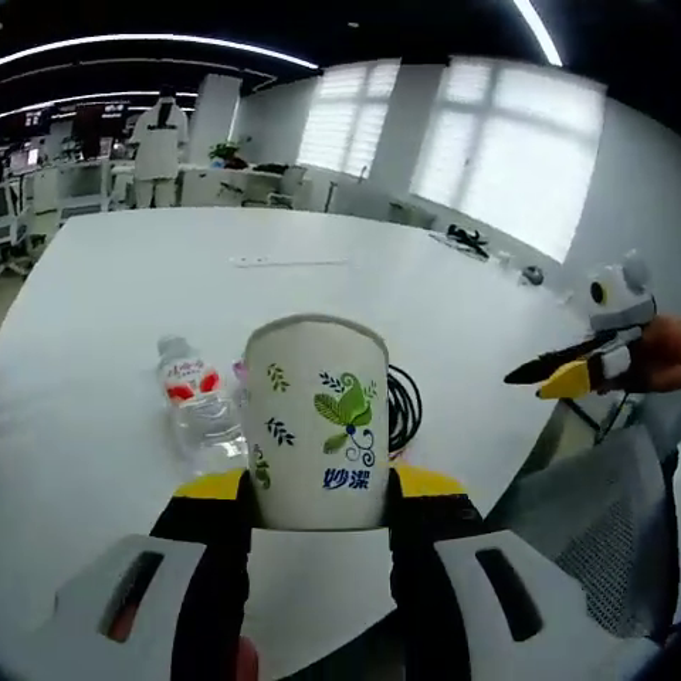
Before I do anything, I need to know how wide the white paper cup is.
6 centimeters
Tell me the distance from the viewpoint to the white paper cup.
10 centimeters
